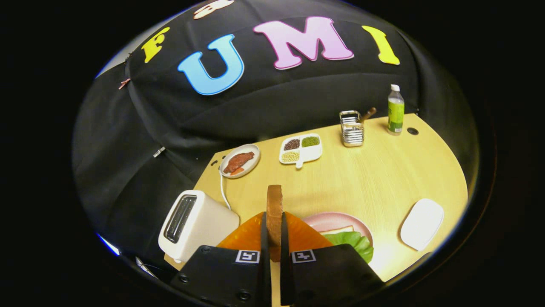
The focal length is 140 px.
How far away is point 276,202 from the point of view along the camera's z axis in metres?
0.132

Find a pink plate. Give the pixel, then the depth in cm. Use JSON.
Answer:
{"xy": [328, 221], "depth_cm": 27.3}

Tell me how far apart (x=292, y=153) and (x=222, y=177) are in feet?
0.990

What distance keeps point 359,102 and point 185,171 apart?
3.903ft

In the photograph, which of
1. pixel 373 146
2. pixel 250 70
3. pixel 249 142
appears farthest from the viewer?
pixel 249 142

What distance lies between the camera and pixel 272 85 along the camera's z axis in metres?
0.534

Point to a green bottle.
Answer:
(395, 110)

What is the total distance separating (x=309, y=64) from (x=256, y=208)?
2.150 ft

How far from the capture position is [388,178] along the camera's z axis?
0.962 feet

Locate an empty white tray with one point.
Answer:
[421, 224]

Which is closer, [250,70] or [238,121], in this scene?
[250,70]

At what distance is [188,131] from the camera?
2.422ft

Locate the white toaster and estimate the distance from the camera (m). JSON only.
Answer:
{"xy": [193, 224], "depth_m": 0.206}

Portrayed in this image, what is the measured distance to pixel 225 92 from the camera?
1.864ft

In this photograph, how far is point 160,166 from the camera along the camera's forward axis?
702mm

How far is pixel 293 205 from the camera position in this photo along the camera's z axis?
357 millimetres

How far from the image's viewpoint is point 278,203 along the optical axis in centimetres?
13.1

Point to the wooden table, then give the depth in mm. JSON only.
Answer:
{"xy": [383, 179], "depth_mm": 300}

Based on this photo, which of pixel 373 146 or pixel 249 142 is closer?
pixel 373 146

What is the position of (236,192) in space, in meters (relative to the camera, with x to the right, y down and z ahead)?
(-0.146, 0.139, 0.480)

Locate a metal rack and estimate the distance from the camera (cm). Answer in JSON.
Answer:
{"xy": [351, 128], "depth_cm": 40.2}

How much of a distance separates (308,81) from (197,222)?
66.6 centimetres

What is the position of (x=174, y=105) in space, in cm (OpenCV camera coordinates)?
(-60.9, -36.4, 61.0)
